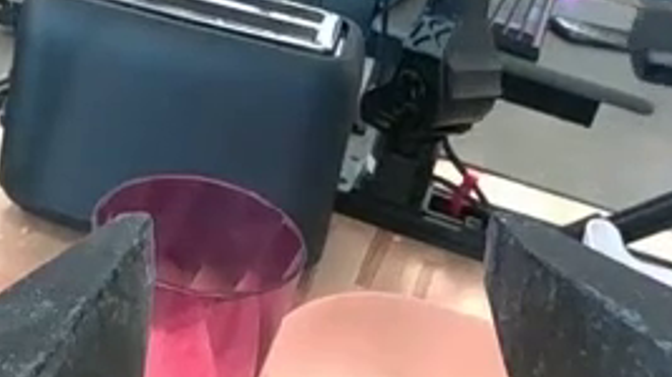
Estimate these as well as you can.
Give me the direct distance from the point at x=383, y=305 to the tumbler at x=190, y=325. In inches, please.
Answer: Around 8.0 inches.
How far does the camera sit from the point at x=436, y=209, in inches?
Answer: Around 29.0 inches.
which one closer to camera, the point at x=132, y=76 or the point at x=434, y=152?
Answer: The point at x=132, y=76.
